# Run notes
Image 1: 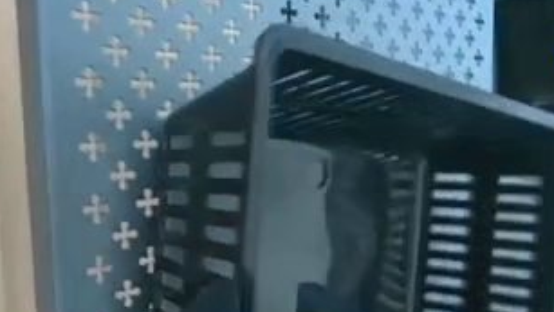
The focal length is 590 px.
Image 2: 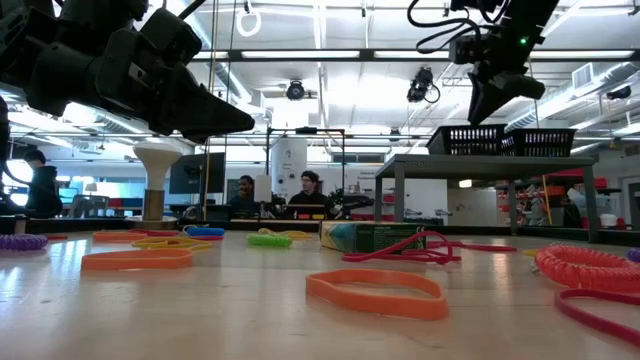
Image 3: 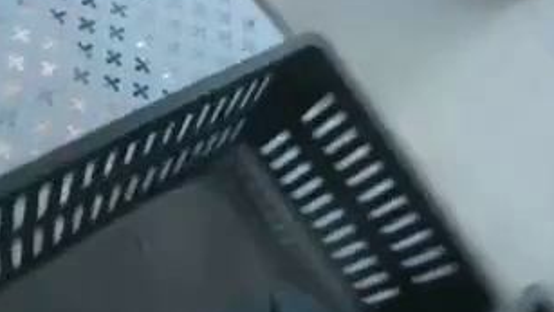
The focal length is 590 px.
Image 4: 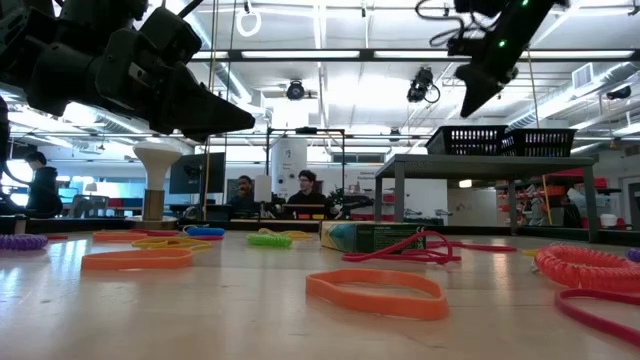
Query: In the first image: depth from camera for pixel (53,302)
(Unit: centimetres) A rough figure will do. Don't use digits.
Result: fourteen centimetres
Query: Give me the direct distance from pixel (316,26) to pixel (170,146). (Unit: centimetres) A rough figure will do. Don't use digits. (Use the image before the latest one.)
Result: one hundred fifty-nine centimetres
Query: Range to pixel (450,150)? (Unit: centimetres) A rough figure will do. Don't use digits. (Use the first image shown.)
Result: twenty-three centimetres
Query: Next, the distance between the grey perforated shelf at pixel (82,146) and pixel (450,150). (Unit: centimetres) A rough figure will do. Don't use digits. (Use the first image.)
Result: fourteen centimetres
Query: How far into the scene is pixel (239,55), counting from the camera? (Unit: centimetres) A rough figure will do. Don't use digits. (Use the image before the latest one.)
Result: twenty-five centimetres
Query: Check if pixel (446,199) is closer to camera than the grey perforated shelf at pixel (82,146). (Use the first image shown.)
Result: no
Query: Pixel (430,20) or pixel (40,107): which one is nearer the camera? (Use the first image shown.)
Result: pixel (40,107)
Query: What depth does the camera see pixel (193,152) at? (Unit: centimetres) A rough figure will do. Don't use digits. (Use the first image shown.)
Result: fourteen centimetres
